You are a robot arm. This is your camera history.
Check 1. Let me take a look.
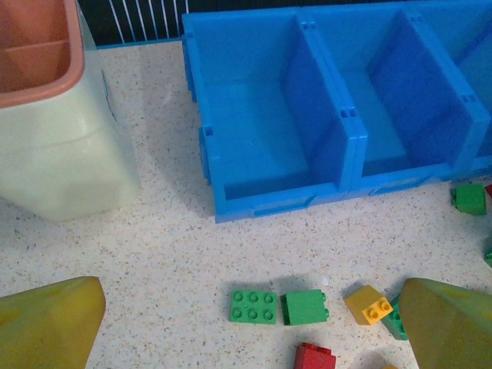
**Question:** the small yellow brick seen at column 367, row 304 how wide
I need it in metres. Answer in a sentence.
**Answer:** I'd estimate 0.038m.

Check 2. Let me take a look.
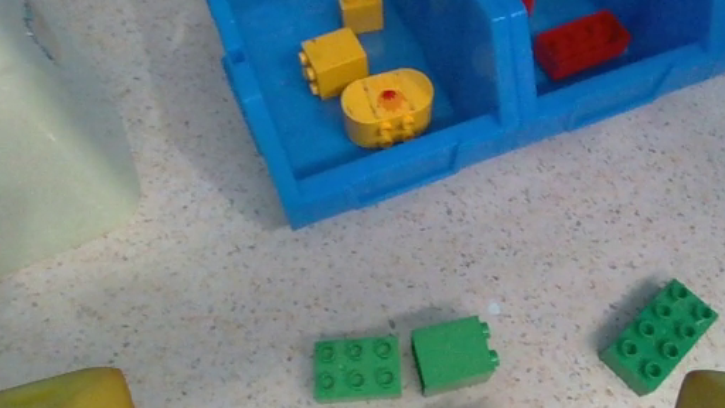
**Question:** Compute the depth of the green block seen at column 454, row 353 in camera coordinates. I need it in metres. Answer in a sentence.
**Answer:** It's about 0.297m away.

